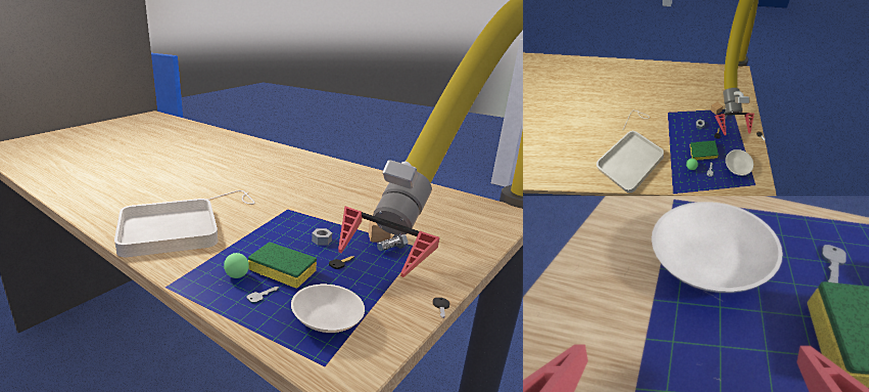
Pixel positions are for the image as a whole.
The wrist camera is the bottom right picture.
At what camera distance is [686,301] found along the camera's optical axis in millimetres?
192

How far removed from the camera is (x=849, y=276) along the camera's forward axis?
226mm

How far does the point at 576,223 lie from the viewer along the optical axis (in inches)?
51.14

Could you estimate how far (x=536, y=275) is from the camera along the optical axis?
108.6 centimetres

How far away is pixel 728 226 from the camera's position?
0.769ft

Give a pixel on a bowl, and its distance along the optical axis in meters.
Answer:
(716, 246), 0.224 meters

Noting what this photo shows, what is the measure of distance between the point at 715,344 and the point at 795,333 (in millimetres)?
57

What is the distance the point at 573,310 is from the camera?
0.584 ft

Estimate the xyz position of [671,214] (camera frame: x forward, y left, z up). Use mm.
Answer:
(217, 20, 65)

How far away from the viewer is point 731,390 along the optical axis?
158mm

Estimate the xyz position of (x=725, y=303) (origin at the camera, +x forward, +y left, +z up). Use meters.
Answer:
(0.194, -0.021, -0.007)

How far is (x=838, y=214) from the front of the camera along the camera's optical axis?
0.28m
